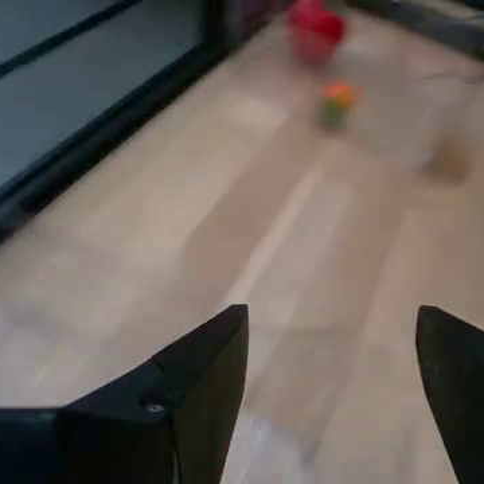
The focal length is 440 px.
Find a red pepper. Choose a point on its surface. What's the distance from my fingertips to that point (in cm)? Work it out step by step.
Where the fingertips would meet: pixel (337, 323), depth ≈ 11.0 cm
Red pepper: pixel (317, 27), depth ≈ 47.0 cm
Forward = object depth − fingertip depth = 47.0 − 11.0 = 36.0 cm
Right of the fingertips ≈ 1.3 cm
Down from the fingertips ≈ -25.7 cm
Total distance = √(forward² + right² + down²) = √(36.0² + 1.3² + (-25.7)²) = 44.3 cm
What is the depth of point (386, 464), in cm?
25.1
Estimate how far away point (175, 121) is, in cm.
40.5
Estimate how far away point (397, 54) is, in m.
0.577
